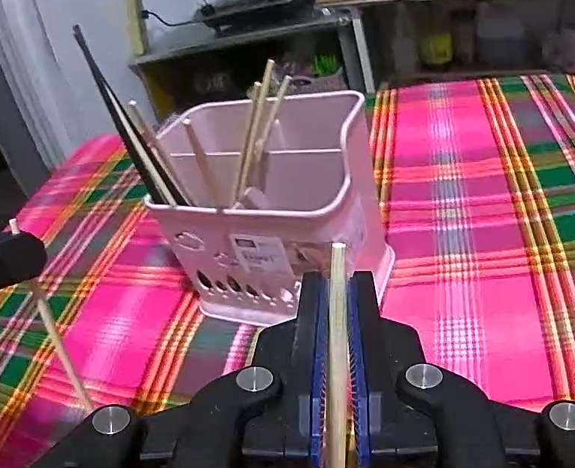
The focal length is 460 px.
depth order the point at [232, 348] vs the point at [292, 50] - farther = The point at [292, 50]
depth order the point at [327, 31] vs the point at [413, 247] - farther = The point at [327, 31]
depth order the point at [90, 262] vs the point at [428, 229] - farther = The point at [90, 262]
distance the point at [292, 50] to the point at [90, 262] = 99.4 cm
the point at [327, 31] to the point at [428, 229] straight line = 97.3 cm
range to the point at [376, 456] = 6.9 cm
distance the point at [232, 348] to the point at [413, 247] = 16.2 cm
